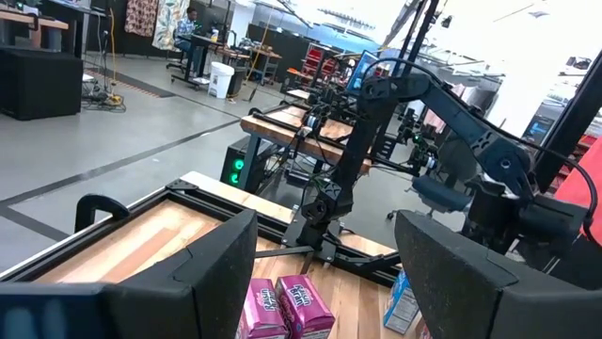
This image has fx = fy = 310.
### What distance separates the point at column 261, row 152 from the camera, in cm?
203.1 cm.

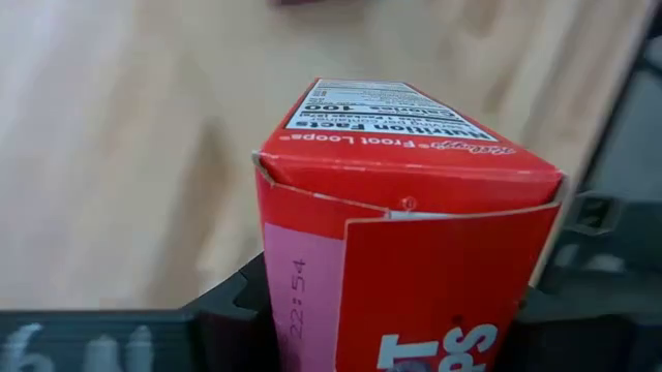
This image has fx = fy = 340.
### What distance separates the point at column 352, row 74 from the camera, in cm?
27.7 cm.

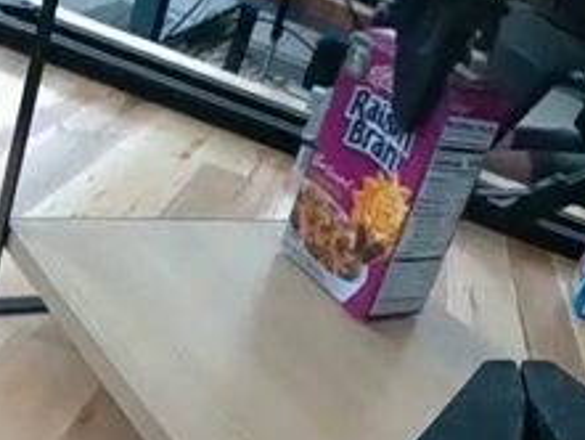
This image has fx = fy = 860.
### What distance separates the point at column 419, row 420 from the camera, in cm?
35.9 cm.

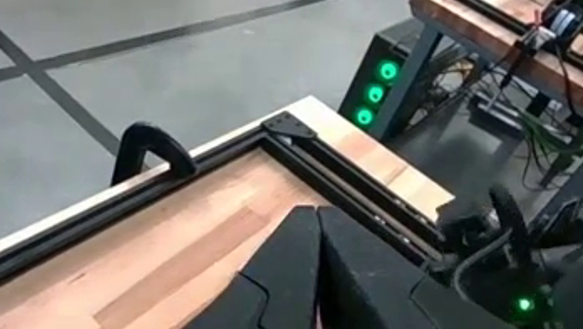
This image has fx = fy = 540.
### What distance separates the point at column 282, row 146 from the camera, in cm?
73.2 cm.

